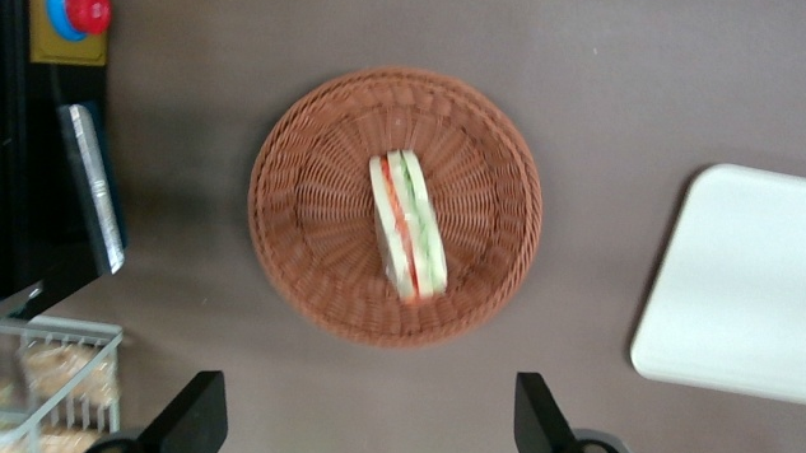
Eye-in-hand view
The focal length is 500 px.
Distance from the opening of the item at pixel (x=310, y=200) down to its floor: 4.4 centimeters
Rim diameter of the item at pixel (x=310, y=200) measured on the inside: 27.3 centimeters
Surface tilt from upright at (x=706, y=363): 89 degrees
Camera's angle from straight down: 19 degrees
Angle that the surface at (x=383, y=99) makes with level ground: 49 degrees
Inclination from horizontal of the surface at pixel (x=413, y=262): 42 degrees
